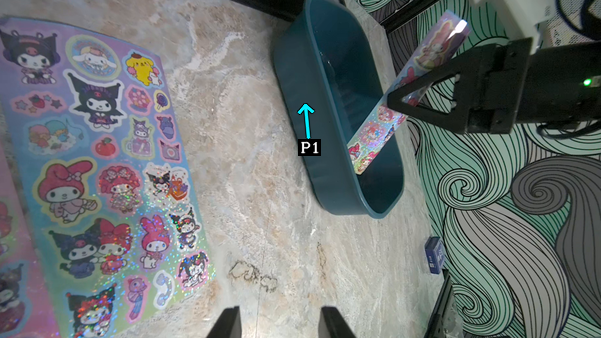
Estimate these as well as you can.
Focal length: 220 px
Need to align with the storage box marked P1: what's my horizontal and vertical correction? right 1.1 inches, then up 2.1 inches
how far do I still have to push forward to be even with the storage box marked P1 7.9 inches
